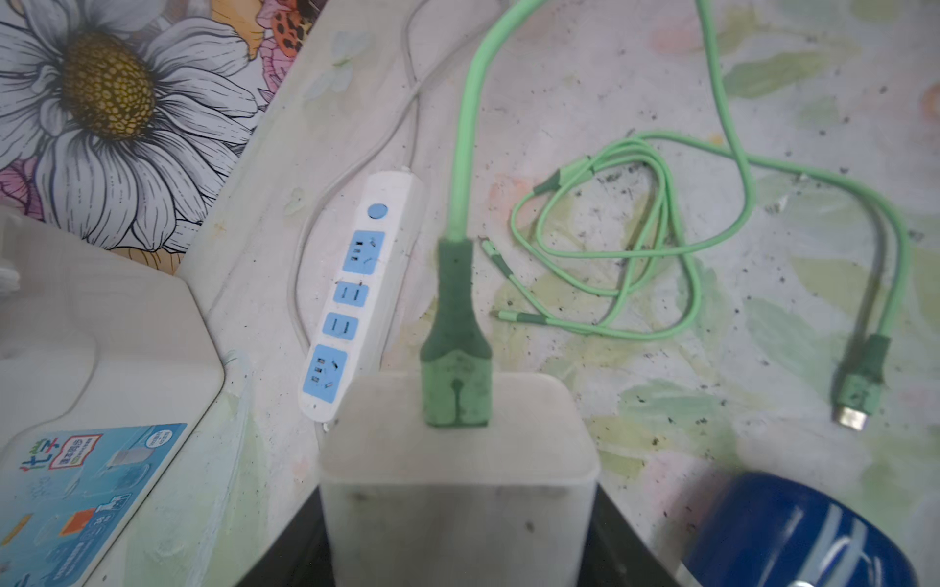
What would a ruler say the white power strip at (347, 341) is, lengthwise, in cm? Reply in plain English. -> Judging from the image, the white power strip at (347, 341) is about 19 centimetres long.
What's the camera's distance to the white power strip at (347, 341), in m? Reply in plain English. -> From the lens, the white power strip at (347, 341) is about 0.24 metres away.
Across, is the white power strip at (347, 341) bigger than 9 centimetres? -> no
